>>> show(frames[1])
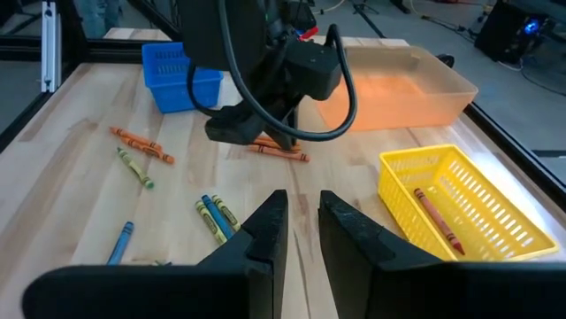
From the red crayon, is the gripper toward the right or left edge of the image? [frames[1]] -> left
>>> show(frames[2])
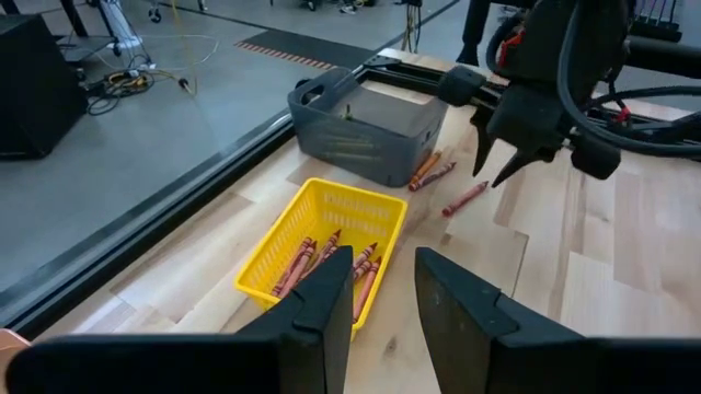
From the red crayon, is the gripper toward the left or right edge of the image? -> left
